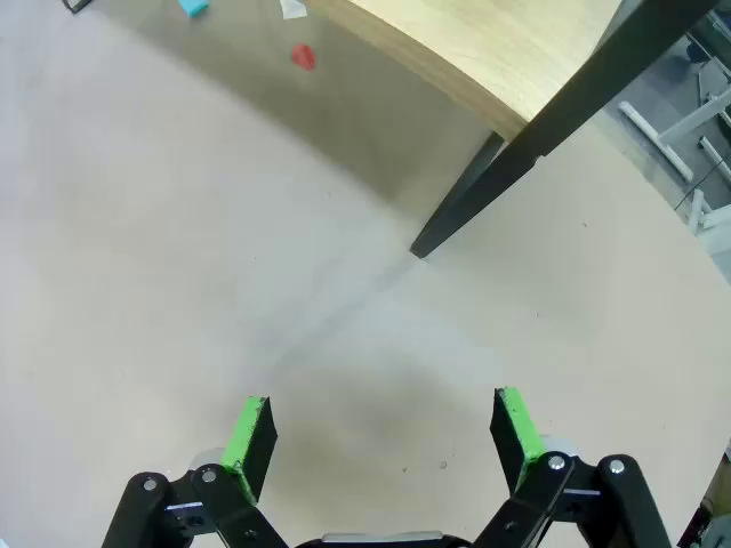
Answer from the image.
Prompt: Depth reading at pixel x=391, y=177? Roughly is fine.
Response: 277 mm

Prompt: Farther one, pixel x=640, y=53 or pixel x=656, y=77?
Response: Pixel x=656, y=77

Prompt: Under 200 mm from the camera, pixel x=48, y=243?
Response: Nope

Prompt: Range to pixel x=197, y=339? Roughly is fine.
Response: 243 mm

